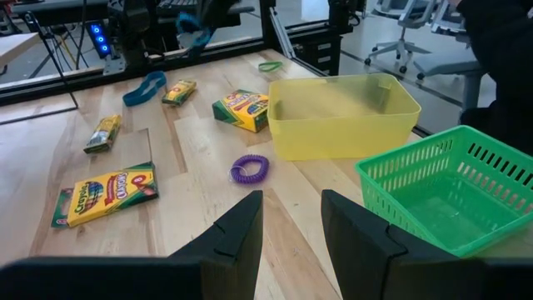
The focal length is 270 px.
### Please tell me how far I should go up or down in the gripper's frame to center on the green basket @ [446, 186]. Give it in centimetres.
Down by 8.7 centimetres.

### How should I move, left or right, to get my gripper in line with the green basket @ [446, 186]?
Right.

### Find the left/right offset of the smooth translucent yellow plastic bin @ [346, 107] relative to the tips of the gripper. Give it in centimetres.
Right by 11.6 centimetres.

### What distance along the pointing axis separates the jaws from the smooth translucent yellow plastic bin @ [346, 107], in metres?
Around 0.345 metres.

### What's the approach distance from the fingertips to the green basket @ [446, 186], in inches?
Around 7.1 inches.

